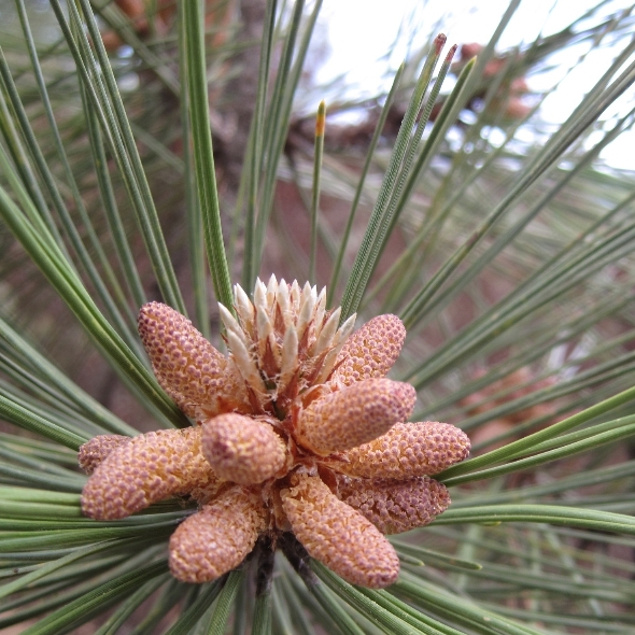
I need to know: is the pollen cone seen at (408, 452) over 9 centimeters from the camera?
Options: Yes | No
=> Yes
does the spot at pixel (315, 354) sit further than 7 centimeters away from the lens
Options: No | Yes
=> Yes
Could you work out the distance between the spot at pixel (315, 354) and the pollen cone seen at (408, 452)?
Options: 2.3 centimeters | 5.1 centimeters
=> 2.3 centimeters
